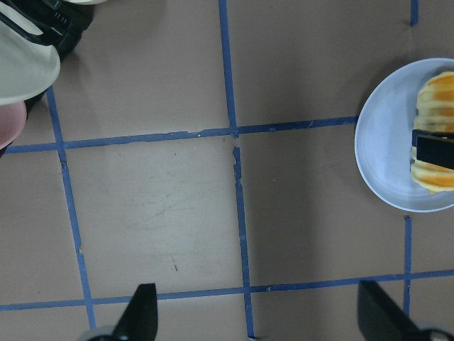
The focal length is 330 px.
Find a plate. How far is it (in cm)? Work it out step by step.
Position in the image: (388, 113)
Edges: (404, 66), (404, 209)
Apparent size = 209 - 66 = 143 px
Actual size ~ 19.6 cm
Distance from the camera = focal length * actual size / apparent size = 330 * 19.6 / 143 = 45.2 cm
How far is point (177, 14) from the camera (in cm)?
41.9
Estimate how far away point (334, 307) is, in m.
0.52
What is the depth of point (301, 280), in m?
0.51
